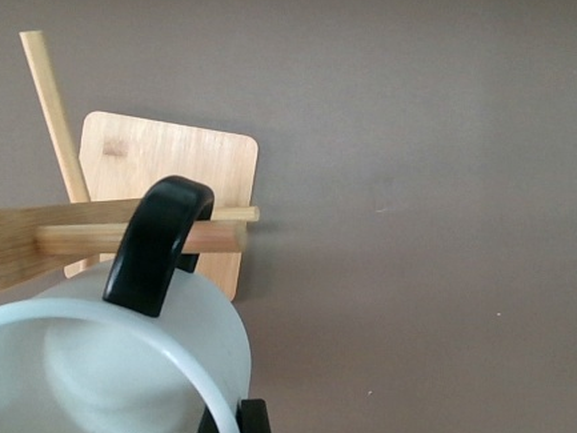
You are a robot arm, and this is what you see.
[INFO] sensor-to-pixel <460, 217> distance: 498 mm
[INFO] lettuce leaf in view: NO
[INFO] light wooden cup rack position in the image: <41, 240>
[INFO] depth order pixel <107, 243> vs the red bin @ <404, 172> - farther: Not in this picture
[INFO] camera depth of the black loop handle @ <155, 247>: 132 mm
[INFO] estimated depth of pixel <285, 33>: 479 mm
